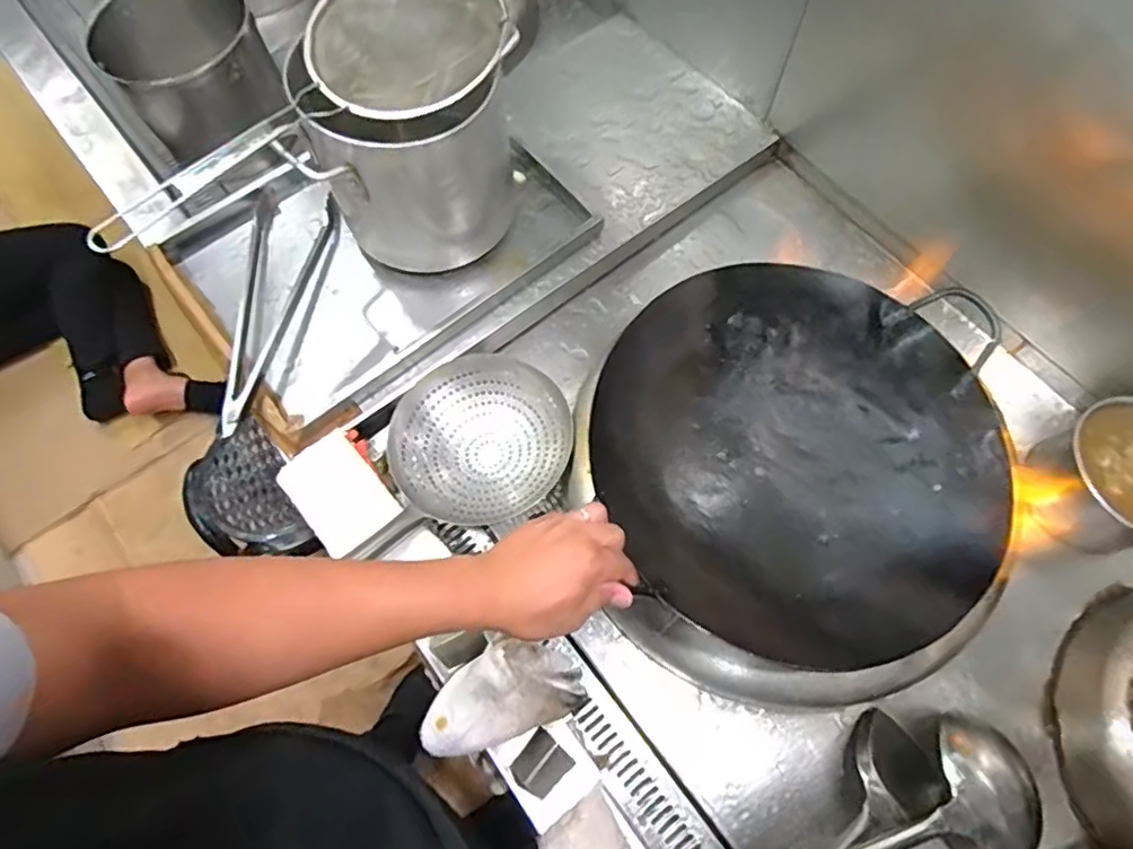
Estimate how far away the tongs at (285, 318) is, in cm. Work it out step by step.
Edge pixels: (337, 211), (223, 437)
Physical size ≈ 34.5 cm
Apparent size = √((337 − 223)² + (437 − 211)²) = 253 px
Focal length ≈ 640 px
Distance from the camera = focal length × physical size ÷ apparent size = 640 × 34.5 ÷ 253 = 87.3 cm
